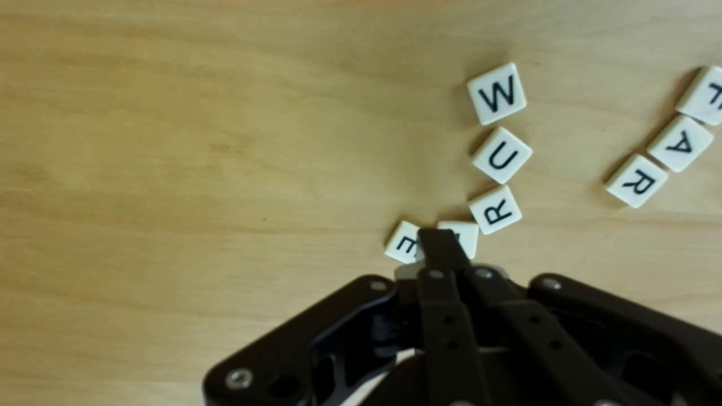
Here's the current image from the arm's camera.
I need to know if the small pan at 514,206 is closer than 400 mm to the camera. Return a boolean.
This image doesn't seem to have a small pan in it.
